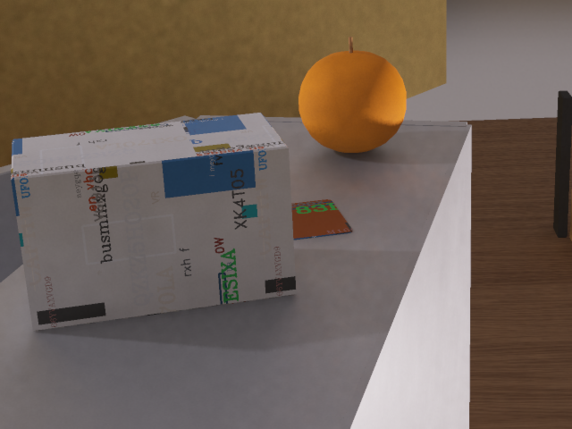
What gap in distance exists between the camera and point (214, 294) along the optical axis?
1.712 feet

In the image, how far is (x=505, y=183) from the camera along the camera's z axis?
14.642 ft

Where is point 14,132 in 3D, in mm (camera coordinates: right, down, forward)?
(-952, -287, 3920)

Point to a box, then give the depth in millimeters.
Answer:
[153,219], 503 millimeters

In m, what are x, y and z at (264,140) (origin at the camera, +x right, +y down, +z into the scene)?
(-0.010, -0.034, 0.515)

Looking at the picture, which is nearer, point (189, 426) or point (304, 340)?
point (189, 426)

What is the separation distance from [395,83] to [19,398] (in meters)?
0.35

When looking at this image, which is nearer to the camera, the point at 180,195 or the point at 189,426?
the point at 189,426

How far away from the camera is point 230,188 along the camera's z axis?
506 mm

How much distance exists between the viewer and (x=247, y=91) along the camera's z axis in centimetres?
480.5

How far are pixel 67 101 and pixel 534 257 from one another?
175.5cm

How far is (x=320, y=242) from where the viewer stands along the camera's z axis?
0.59 m

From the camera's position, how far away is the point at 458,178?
0.72 m

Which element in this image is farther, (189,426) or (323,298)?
(323,298)

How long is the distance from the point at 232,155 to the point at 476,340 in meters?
2.80

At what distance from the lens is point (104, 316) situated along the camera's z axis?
0.51m

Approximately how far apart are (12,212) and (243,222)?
0.28 meters

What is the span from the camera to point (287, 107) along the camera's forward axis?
503.2 cm
